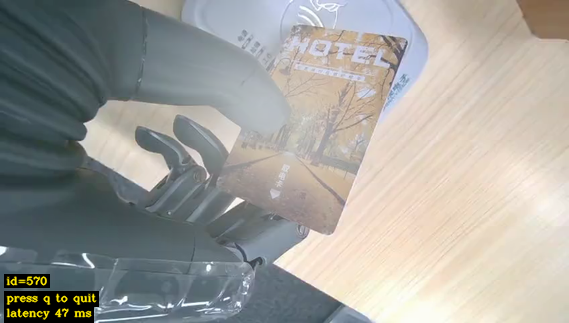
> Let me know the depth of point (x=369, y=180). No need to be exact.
9 inches
